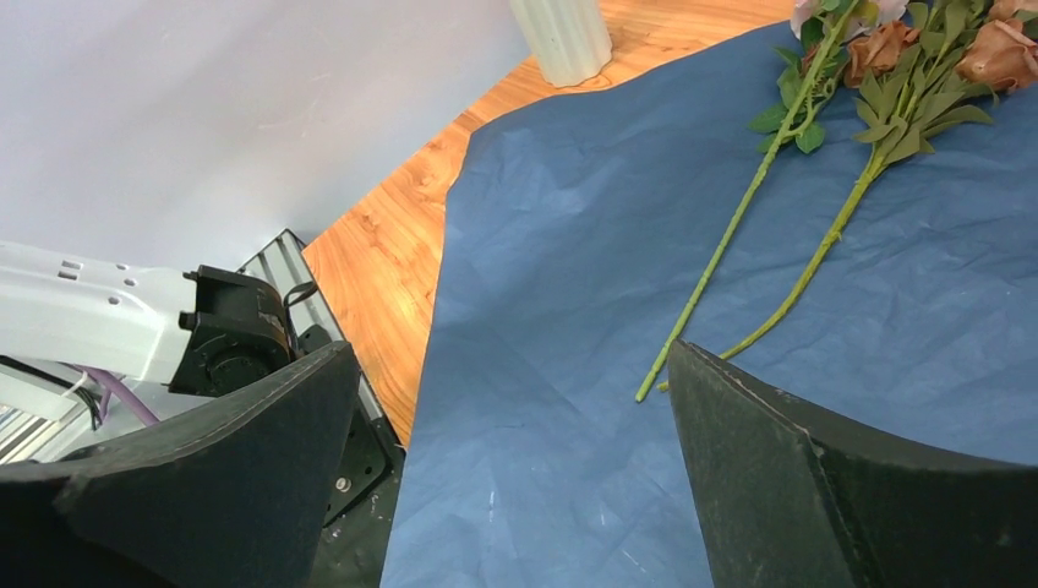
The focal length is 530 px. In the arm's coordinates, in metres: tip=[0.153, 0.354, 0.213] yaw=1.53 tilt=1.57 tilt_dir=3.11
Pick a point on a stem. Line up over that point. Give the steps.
Stem: pixel (830, 42)
Spot straight below the gripper: (660, 532)
Offset right in the picture ≈ 0.196 m
Offset up in the picture ≈ 0.322 m
Picture right, in the arm's axes = (cos(yaw), sin(yaw)) = (cos(1.53), sin(1.53)) = (0.041, 0.999)
Picture up, in the arm's axes = (-sin(yaw), cos(yaw)) = (-0.999, 0.041)
Move = offset right × picture right + offset up × picture up = 0.196 × (0.041, 0.999) + 0.322 × (-0.999, 0.041) = (-0.314, 0.209) m
Goal = tip + move = (0.153, 0.354) + (-0.314, 0.209) = (-0.161, 0.563) m
Length of the move = √((-0.314)² + 0.209²) = 0.377 m
Lined up already (within 0.02 m)? 0.377 ≥ 0.02, so no
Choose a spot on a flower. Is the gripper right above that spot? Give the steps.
Flower: pixel (877, 49)
Spot straight below the gripper: (660, 532)
Offset right in the picture ≈ 0.214 m
Offset up in the picture ≈ 0.285 m
Picture right, in the arm's axes = (cos(yaw), sin(yaw)) = (cos(1.53), sin(1.53)) = (0.041, 0.999)
Picture up, in the arm's axes = (-sin(yaw), cos(yaw)) = (-0.999, 0.041)
Move = offset right × picture right + offset up × picture up = 0.214 × (0.041, 0.999) + 0.285 × (-0.999, 0.041) = (-0.276, 0.225) m
Goal = tip + move = (0.153, 0.354) + (-0.276, 0.225) = (-0.123, 0.579) m
Length of the move = √((-0.276)² + 0.225²) = 0.356 m
Lined up (within 0.02 m)? 0.356 ≥ 0.02, so no
